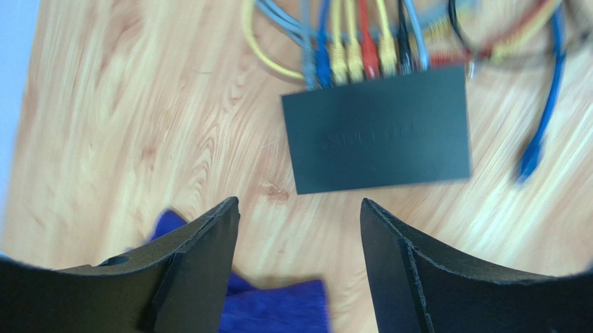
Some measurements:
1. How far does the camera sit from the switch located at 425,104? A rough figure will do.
0.26 meters
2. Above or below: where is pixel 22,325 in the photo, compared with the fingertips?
below
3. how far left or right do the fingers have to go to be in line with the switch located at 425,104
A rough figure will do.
right by 0.11 meters
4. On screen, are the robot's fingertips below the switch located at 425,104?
yes
